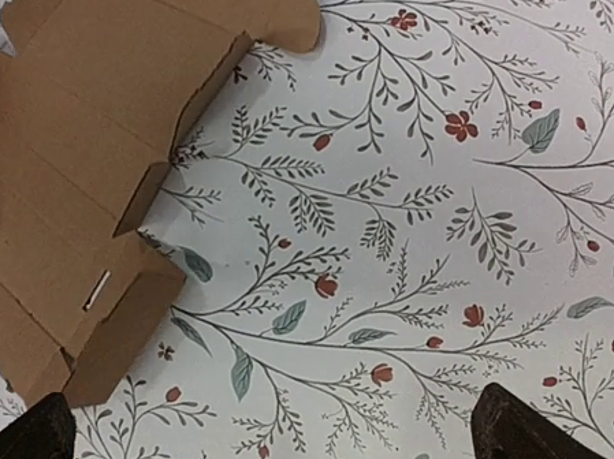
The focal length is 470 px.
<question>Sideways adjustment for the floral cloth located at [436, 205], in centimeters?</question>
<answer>Right 9.1 centimeters</answer>
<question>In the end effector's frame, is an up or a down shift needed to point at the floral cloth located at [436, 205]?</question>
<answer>Down</answer>
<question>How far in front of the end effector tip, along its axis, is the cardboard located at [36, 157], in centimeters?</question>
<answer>Roughly 21.4 centimeters</answer>
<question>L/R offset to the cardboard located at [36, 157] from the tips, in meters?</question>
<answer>Left 0.160 meters</answer>
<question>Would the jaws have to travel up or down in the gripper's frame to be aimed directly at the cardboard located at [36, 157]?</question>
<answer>Down</answer>
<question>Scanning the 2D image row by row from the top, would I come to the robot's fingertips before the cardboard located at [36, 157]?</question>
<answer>No</answer>
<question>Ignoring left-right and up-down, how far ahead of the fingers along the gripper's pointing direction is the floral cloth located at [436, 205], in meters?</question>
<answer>Roughly 0.149 meters</answer>
